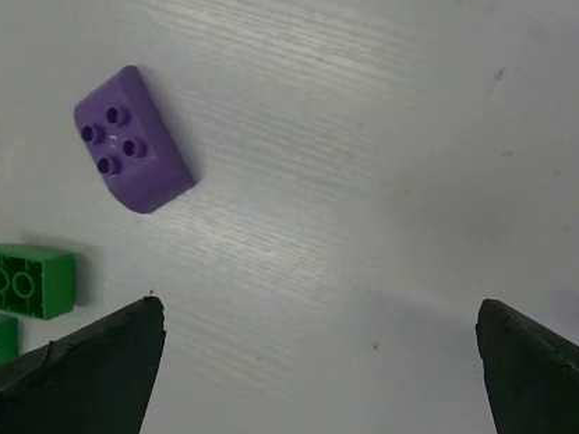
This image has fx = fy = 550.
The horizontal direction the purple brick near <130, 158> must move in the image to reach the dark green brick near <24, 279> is left.
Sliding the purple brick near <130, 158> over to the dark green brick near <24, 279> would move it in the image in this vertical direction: down.
